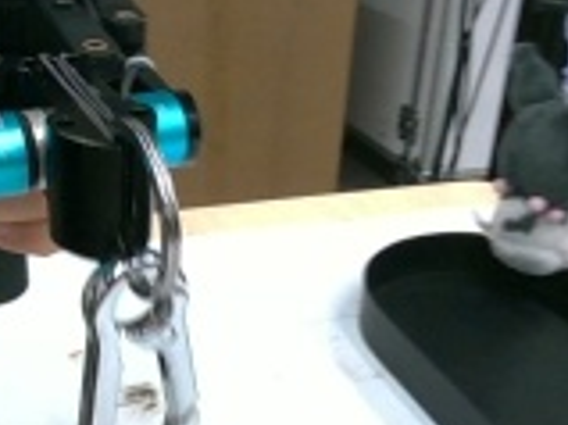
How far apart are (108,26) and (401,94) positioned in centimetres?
230.3

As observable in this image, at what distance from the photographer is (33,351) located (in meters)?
0.415

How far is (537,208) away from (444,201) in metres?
0.243

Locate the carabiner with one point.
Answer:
[144,369]

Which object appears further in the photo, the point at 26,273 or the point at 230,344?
the point at 230,344

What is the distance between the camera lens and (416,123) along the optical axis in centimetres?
238.6

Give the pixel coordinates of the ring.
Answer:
(155, 219)

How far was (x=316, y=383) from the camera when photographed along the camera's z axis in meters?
0.408

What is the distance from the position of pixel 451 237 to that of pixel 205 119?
154.3 cm

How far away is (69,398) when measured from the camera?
1.248 feet

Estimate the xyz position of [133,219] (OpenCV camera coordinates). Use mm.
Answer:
(-26, 1, 136)

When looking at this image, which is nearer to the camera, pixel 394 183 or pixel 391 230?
pixel 391 230

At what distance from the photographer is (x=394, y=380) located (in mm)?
415

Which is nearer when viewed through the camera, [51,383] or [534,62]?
[51,383]

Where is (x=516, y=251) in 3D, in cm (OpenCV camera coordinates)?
(13.9, 2.4, 47.1)

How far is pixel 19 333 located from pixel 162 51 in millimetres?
1530

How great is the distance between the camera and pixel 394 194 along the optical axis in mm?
701

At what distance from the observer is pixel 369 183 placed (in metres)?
2.492

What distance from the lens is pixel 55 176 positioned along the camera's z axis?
13.9 centimetres
